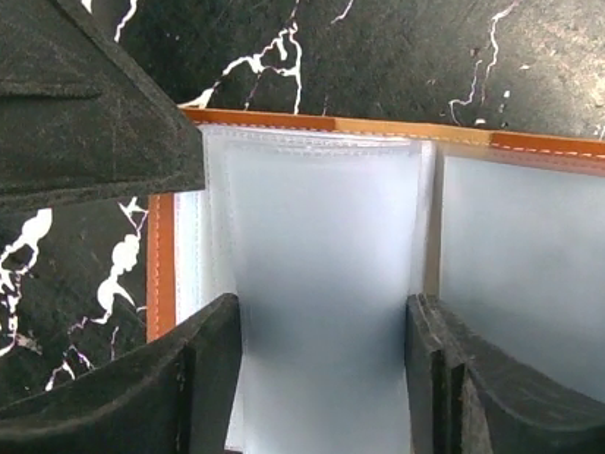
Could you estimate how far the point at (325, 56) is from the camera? 155 mm
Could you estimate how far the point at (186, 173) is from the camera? 146 mm
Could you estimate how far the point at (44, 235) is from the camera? 199 mm
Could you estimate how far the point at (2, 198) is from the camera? 116 mm
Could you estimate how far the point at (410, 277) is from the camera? 145 mm
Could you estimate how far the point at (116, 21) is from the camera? 175 mm
